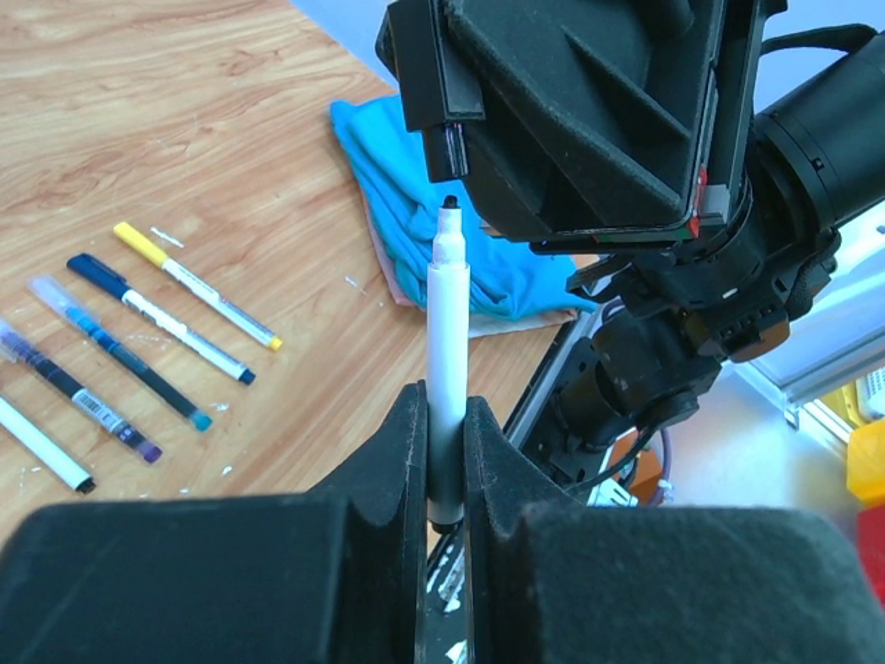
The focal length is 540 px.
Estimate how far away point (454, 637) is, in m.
0.340
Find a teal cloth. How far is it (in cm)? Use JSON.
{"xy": [517, 284], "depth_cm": 50.5}
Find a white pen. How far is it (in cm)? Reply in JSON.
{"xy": [87, 266], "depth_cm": 35.0}
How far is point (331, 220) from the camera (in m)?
0.490
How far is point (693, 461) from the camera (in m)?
0.542
